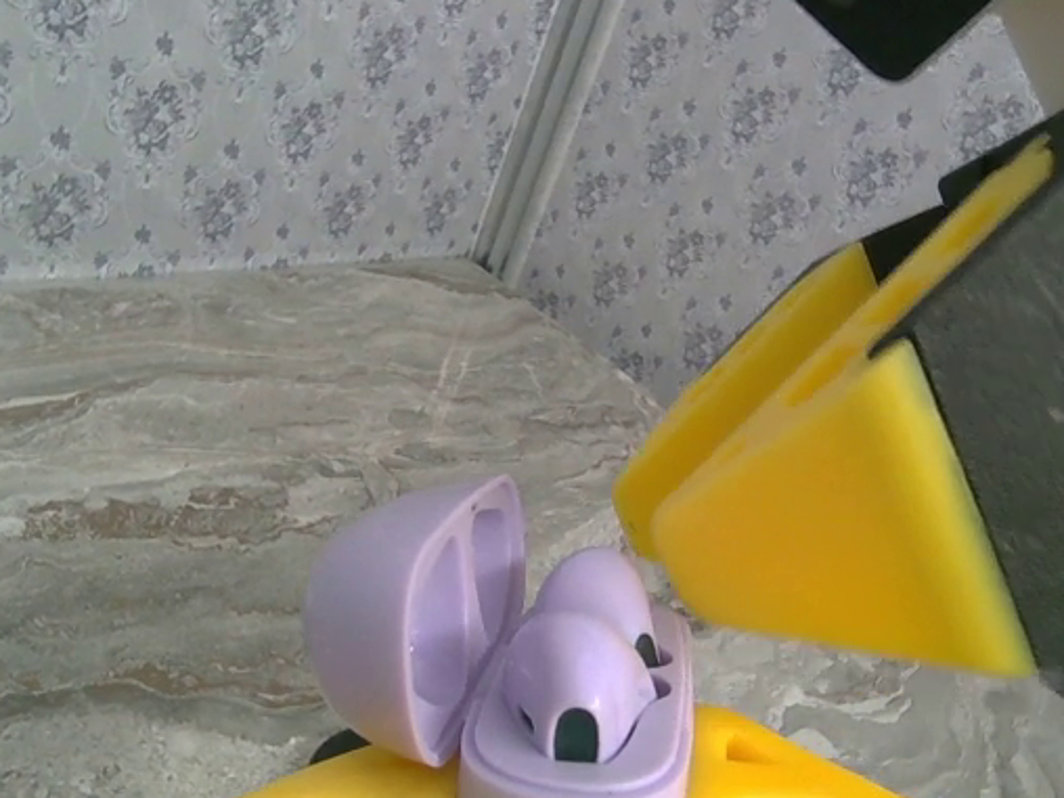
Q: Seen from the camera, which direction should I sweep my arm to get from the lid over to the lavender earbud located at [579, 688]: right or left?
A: right
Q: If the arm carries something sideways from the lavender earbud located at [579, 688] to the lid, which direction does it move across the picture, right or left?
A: left
